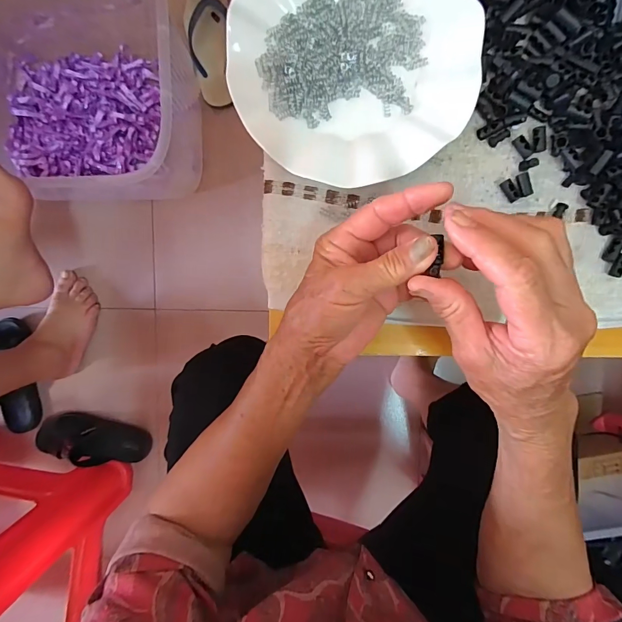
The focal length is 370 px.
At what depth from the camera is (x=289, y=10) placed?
0.284 m

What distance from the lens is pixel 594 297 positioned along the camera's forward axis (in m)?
0.302

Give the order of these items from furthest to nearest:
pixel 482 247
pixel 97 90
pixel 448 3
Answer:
pixel 97 90
pixel 448 3
pixel 482 247

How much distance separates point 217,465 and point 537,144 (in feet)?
1.168

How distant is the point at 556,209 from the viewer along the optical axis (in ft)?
0.966

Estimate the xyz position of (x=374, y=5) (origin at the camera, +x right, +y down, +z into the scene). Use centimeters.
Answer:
(4.8, -23.3, 28.2)

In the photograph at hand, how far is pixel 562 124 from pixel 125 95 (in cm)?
78.2

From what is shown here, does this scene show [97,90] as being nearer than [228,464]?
No

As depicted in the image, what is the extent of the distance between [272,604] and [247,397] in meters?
0.142

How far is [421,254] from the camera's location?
222 millimetres

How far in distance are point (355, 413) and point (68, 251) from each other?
75.0 centimetres

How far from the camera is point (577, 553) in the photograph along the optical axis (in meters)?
0.281

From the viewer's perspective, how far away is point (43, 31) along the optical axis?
766mm

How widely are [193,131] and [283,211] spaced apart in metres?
0.561

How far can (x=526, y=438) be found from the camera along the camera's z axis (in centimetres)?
24.1

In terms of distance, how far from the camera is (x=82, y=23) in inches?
30.30

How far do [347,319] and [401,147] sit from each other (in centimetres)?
14.6

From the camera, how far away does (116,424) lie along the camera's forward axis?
2.679 feet

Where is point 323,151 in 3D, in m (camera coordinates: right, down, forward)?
(0.010, -0.126, 0.293)

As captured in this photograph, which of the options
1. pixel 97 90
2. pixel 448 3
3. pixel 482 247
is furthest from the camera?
pixel 97 90

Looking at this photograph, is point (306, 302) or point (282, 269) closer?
point (306, 302)

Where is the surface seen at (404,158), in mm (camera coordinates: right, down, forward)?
(71, -116, 282)

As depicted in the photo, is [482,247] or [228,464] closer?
[482,247]
